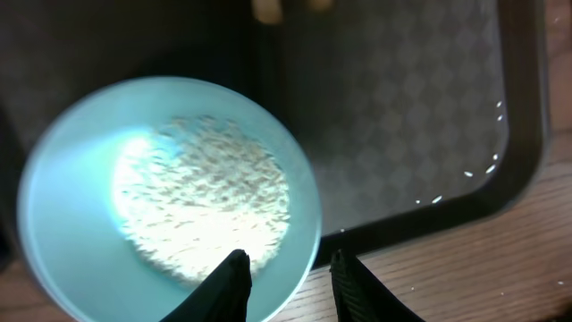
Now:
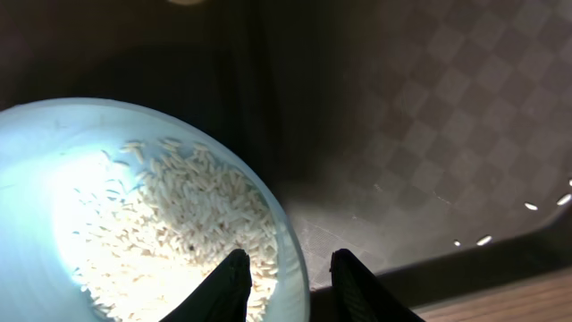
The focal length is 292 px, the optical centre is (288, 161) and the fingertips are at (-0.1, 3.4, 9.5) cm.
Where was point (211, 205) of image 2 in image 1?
[239, 167]
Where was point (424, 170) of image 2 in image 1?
[393, 146]
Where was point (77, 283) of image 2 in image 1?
[122, 234]
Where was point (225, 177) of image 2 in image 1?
[249, 147]
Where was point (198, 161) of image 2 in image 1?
[229, 134]
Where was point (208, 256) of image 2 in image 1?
[238, 204]
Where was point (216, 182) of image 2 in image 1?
[243, 150]
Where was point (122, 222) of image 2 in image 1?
[167, 181]
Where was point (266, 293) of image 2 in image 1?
[279, 234]
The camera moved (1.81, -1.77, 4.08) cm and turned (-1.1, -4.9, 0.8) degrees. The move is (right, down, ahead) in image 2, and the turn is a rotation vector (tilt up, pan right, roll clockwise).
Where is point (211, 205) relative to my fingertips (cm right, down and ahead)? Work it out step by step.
Same point in image 1: (239, 167)
Lens distortion: small
Corrected for the turn = (239, 167) rotated by (1.1, 4.9, -0.8) degrees = (264, 162)
Parallax in x = 264 - 211 = 53 px
Pixels from centre = 264 - 288 = -24 px
Depth = (focal length · move right - pixels from centre · move ahead) / parallax = (292 · 1.81 - (-24) · 4.08) / 53 = (528.52 - (-97.92)) / 53 = 626.44 / 53 = 11.8 cm
Right of the camera = (x - centre x) · depth / focal length = (211 - 288) · 11.8 / 292 = -3.1 cm
Down from the camera = (y - centre y) · depth / focal length = (205 - 161) · 11.8 / 292 = 1.8 cm
Offset = (right, down, depth) - fingertips = (-3.1, 1.8, 11.8) - (-0.1, 3.4, 9.5) = (-3.0, -1.6, 2.3) cm
Would closing now pinch that exact spot? no
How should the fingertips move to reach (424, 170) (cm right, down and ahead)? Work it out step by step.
Same point in image 1: (393, 146)
Lens distortion: small
Corrected for the turn = (393, 146) rotated by (1.1, 4.9, -0.8) degrees = (422, 138)
Parallax in y = 138 - 170 = -32 px
Pixels from centre = 138 - 161 = -23 px
Depth = (focal length · move down - pixels from centre · move ahead) / parallax = (292 · (-1.77) - (-23) · 4.08) / (-32) = (-516.84 - (-93.84)) / (-32) = -423 / (-32) = 13.2 cm
Right of the camera = (x - centre x) · depth / focal length = (424 - 288) · 13.2 / 292 = 6.1 cm
Down from the camera = (y - centre y) · depth / focal length = (170 - 161) · 13.2 / 292 = 0.4 cm
Offset = (right, down, depth) - fingertips = (6.1, 0.4, 13.2) - (-0.1, 3.4, 9.5) = (6.2, -3.0, 3.7) cm
Would closing now pinch that exact spot? no
